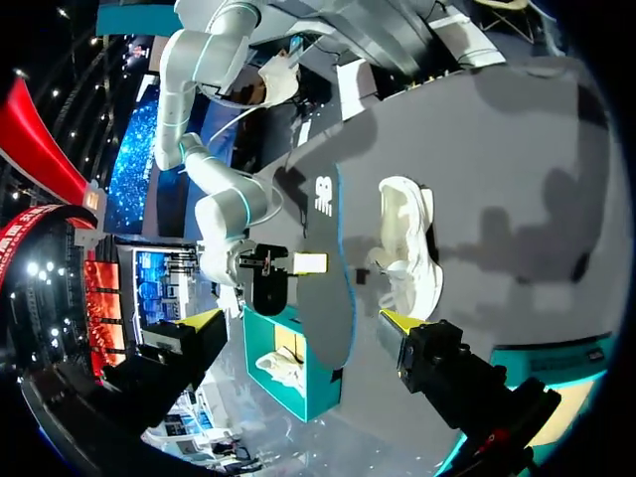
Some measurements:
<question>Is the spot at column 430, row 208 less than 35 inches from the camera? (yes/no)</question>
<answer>yes</answer>
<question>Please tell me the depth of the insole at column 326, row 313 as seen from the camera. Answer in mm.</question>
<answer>229 millimeters</answer>
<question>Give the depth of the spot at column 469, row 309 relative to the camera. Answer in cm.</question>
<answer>30.4 centimeters</answer>
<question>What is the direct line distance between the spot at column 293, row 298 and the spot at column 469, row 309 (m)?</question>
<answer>0.563 meters</answer>
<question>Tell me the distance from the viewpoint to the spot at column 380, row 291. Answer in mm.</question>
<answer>471 millimeters</answer>
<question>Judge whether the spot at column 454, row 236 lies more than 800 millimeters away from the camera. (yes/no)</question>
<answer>no</answer>
